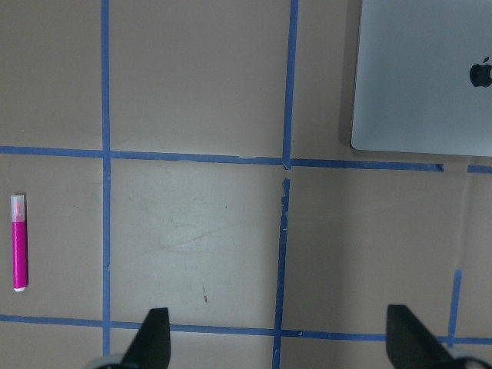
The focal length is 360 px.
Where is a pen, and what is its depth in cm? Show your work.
Position in the image: (19, 242)
Opposite edges: (18, 194), (21, 290)
Size in pixels = √((21 − 18)² + (290 − 194)²) = 96 px
Physical size ≈ 13.4 cm
Distance from the camera = focal length × physical size / size in pixels = 360 × 13.4 / 96 = 50.2 cm
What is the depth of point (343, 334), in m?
0.498
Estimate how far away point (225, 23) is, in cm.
45.2
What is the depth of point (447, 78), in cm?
44.7
